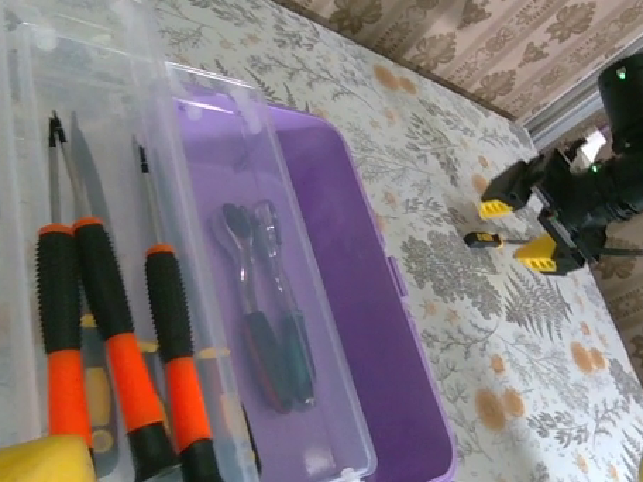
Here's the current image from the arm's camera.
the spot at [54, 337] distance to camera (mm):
174
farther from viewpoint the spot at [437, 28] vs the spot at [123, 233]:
spot at [437, 28]
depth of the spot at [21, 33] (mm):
227
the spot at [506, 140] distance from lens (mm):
811
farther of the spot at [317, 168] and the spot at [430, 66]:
spot at [430, 66]
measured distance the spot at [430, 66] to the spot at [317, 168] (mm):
423
